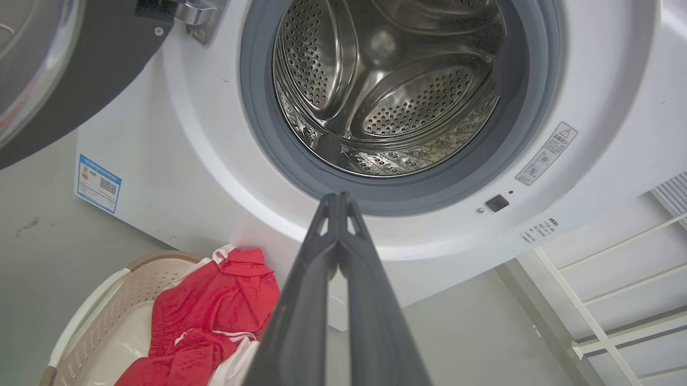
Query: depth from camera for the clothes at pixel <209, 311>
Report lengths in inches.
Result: Around 16.3 inches.
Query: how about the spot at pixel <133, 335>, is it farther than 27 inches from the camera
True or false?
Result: False.
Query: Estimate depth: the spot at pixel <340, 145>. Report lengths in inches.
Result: Around 28.7 inches.
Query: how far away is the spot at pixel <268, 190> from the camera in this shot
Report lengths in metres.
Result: Around 0.406 metres.
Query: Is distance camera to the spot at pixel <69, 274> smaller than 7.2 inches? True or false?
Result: False.
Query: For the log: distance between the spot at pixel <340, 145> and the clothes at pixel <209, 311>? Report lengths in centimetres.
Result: Around 48.6 centimetres.
